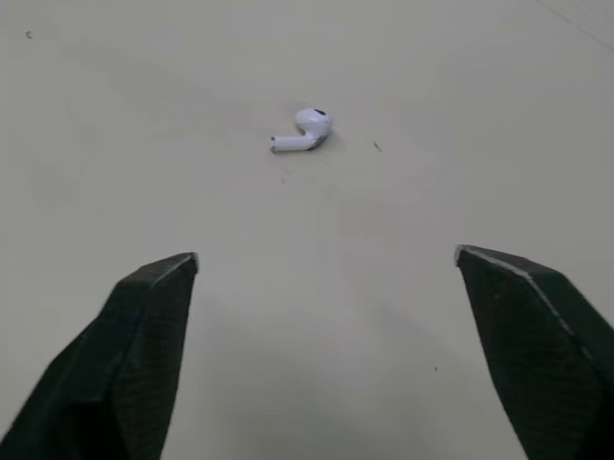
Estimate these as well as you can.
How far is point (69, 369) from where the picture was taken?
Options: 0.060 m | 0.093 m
0.060 m
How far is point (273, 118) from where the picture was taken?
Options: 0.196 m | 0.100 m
0.196 m
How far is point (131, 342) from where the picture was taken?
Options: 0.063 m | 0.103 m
0.063 m
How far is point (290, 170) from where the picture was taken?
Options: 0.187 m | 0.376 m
0.187 m
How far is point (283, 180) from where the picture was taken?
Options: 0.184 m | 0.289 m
0.184 m
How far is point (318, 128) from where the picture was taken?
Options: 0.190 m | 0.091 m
0.190 m
